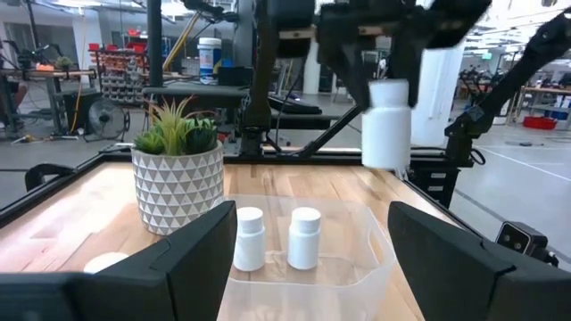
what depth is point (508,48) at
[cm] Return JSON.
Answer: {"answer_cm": 406.3}
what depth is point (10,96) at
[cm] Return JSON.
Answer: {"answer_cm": 366.5}
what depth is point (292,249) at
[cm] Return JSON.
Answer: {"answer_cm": 37.6}
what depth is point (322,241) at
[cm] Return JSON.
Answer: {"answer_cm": 42.1}
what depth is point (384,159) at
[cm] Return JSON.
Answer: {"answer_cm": 24.1}
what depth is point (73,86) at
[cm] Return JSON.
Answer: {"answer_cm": 391.3}
